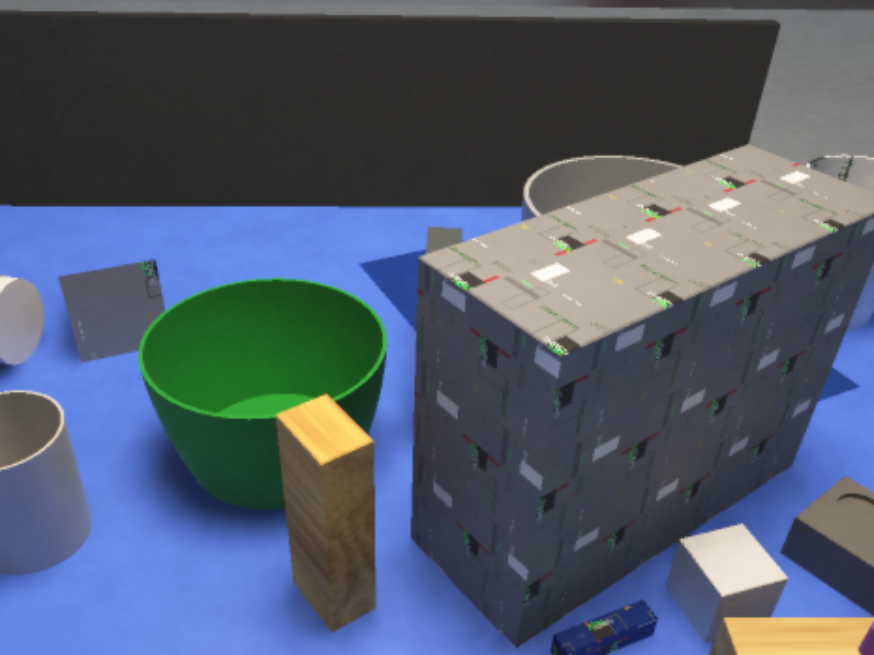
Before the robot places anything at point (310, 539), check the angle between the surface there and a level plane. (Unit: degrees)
~90°.
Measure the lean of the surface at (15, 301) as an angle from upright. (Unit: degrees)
~0°.
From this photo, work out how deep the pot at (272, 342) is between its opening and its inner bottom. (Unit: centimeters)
~8.5 cm.
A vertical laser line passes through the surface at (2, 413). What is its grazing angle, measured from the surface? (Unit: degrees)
~1°.
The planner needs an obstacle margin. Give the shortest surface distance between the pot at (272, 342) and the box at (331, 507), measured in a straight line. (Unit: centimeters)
~3.3 cm.
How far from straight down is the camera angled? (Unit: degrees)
~56°.
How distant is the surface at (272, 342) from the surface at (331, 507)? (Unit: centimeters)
~22.6 cm.
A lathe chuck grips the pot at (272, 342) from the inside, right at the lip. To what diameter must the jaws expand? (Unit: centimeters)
~14.5 cm.
